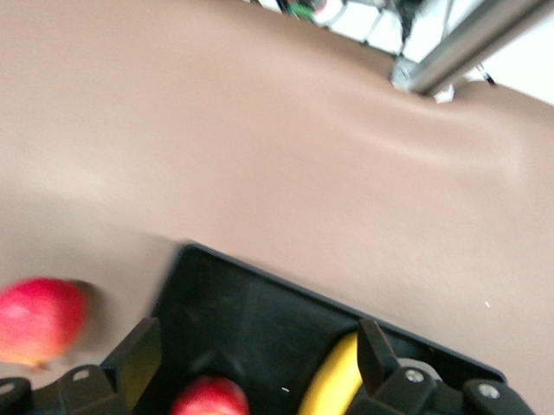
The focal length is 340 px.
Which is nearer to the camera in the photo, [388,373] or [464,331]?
[388,373]

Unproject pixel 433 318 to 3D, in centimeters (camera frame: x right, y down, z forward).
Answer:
(18.4, 12.9, 39.9)

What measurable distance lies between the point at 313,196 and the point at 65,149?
11.06 inches

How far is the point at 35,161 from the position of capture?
1.182ft

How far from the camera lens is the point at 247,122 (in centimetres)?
39.1

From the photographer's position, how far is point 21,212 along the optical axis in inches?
13.97

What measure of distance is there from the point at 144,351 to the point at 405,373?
0.323 ft

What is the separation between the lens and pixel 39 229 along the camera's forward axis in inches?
14.00

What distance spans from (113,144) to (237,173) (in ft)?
0.46

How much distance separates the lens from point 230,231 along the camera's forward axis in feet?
1.24

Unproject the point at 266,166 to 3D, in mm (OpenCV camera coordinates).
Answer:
(-16, -52, 389)

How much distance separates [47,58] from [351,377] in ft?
1.55

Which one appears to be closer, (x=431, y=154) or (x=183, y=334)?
(x=183, y=334)

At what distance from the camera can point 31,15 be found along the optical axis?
37.1 centimetres

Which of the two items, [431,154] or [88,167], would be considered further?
[431,154]

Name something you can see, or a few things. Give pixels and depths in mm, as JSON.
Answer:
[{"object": "apple", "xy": [210, 399], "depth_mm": 300}, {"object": "tray floor", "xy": [260, 319], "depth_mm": 373}, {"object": "banana", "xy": [333, 387], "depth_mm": 334}]

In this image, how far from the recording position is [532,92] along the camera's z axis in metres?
0.44

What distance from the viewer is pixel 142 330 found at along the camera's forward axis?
0.443 ft
